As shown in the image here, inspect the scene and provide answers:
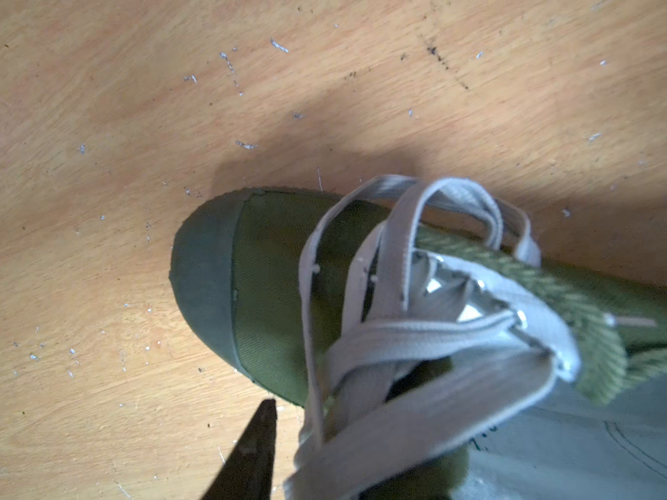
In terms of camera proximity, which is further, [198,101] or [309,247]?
[198,101]

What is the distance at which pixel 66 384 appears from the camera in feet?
0.617

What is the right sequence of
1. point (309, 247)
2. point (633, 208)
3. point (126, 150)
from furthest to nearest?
point (126, 150) → point (633, 208) → point (309, 247)

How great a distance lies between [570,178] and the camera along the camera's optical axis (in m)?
0.137

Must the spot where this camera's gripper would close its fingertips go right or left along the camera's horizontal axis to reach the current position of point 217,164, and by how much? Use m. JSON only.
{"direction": "left", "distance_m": 0.059}

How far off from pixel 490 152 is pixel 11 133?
0.282 metres

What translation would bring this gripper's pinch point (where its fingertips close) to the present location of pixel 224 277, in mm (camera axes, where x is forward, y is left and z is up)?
(28, 43, 39)

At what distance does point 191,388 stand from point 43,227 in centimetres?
13.9

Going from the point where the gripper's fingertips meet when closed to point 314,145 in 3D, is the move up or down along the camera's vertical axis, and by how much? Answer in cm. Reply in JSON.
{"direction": "up", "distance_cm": 10.3}

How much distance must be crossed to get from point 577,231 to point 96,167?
0.867 ft

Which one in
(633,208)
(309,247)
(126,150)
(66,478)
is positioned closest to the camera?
(309,247)

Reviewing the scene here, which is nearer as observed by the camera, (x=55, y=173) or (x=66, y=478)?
(x=55, y=173)

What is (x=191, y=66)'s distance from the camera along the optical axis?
5.83 inches

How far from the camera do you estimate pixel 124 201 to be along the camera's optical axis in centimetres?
16.3

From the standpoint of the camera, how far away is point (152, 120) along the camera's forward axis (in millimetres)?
155

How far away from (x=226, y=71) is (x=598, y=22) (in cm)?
17.1

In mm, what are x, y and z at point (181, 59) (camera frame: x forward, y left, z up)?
(148, 83, 97)

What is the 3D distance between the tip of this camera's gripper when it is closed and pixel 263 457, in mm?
25

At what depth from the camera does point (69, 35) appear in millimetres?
153

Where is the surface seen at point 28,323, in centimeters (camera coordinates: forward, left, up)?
(18.4, 21.7, -4.9)

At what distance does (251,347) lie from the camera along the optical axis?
0.118m

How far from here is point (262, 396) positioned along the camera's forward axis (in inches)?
6.73

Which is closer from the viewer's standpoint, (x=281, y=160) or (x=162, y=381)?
(x=281, y=160)

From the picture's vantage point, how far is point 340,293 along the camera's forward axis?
0.100 m

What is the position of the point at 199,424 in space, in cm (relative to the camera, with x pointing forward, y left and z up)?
(18.0, 8.9, -10.9)

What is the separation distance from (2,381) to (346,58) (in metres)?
0.319

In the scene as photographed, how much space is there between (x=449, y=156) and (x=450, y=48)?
0.045 meters
